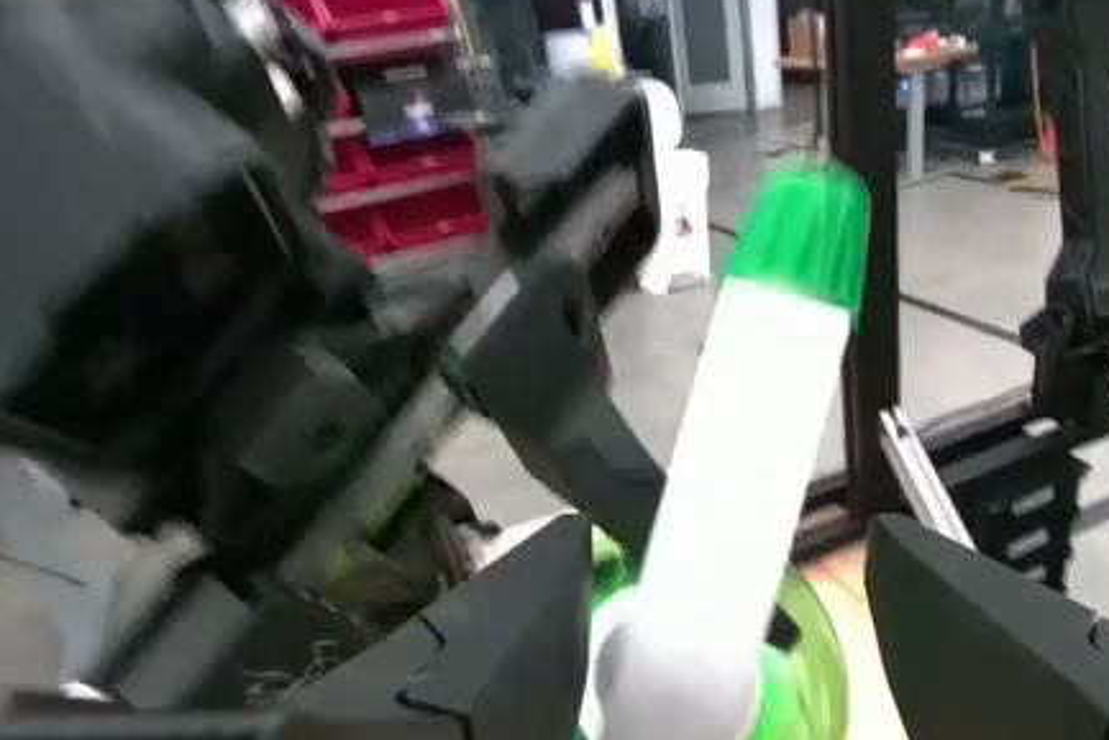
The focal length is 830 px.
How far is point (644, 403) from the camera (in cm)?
298.0
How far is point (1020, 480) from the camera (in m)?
0.710
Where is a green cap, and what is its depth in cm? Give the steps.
Pixel: (802, 239)
Endpoints: (753, 213), (866, 247)
Apparent size = sqrt((866 - 753)**2 + (247 - 213)**2) = 118 px
Real size ~ 1.3 cm
Distance from the camera = focal length * real size / apparent size = 830 * 1.3 / 118 = 9.1 cm
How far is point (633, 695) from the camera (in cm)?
8.3
